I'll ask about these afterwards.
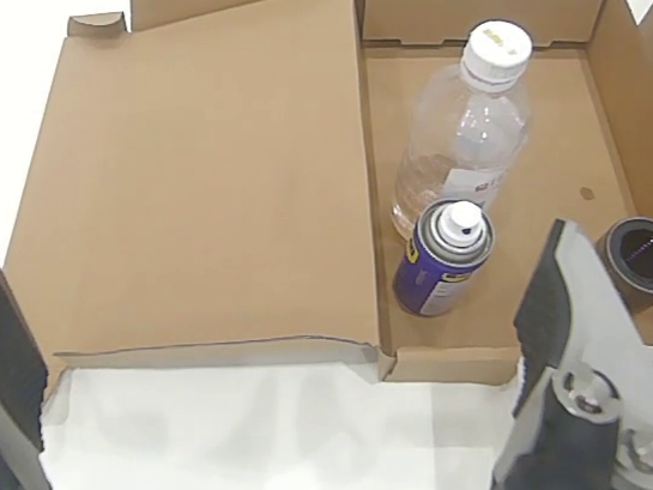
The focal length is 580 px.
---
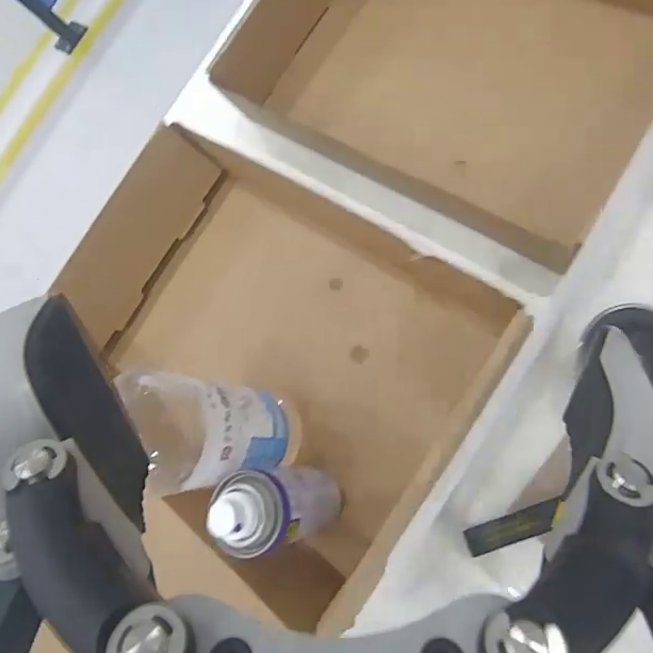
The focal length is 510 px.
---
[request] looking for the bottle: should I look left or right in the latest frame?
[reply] left
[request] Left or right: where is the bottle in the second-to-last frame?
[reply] right
